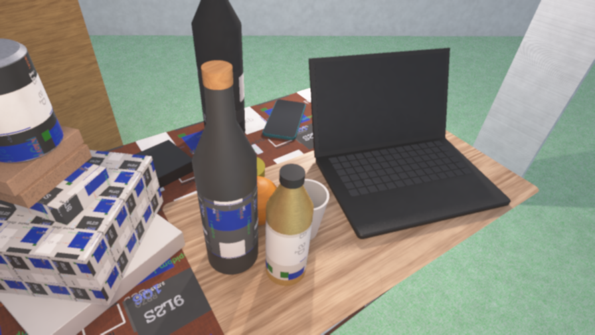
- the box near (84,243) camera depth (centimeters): 39.5
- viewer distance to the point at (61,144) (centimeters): 41.8
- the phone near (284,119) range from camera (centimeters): 82.5
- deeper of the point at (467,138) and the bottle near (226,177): point at (467,138)
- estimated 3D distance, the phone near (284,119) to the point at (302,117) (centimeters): 5.0
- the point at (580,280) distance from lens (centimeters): 155.8
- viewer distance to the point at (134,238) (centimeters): 49.0
